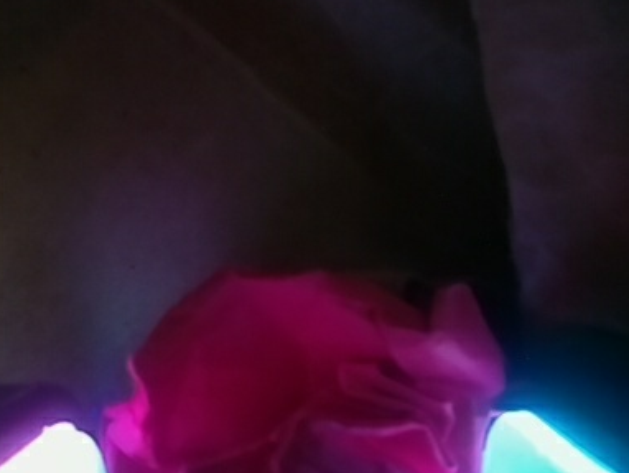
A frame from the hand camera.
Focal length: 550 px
The distance from the camera to the point at (x=28, y=226) is 0.063 m.
The estimated depth of the point at (x=384, y=71) from the camera is 0.073 m.
Looking through the camera, the point at (x=7, y=81) is about 0.062 m away.
The real-world distance between the point at (x=121, y=165) and the point at (x=384, y=71) is approximately 0.037 m.
The point at (x=310, y=104) sits 0.072 m from the camera.
The point at (x=121, y=165) has a depth from the camera of 0.067 m.
